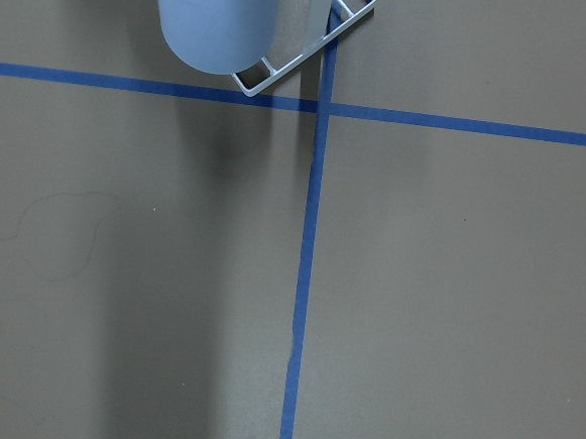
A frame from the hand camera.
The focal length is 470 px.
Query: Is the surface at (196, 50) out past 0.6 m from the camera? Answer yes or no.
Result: No.
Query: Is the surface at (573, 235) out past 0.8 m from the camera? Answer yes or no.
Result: No.
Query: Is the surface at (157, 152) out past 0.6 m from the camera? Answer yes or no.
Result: No.
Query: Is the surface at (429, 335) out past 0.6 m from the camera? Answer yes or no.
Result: No.
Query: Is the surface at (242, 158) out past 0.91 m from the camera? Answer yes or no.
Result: No.
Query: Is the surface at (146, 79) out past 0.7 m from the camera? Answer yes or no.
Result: No.
